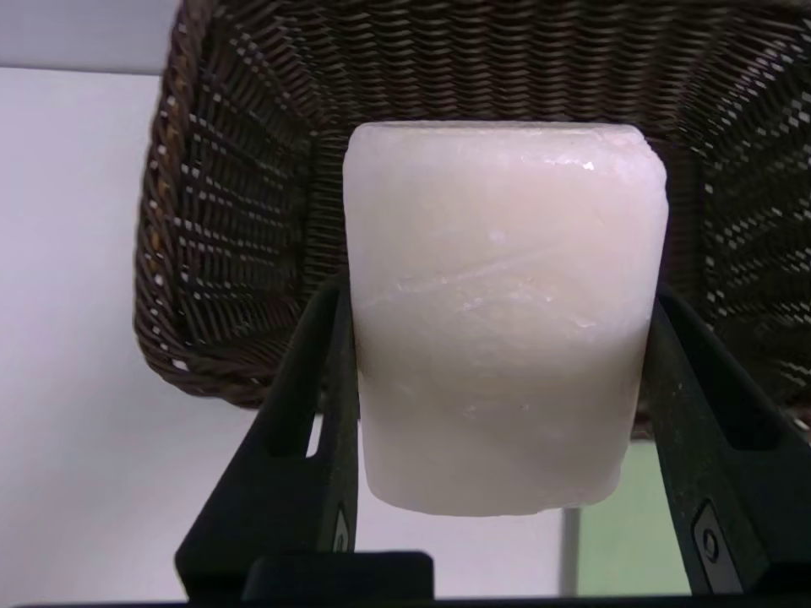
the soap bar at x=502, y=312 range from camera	112 millimeters
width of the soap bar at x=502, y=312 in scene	63 millimeters
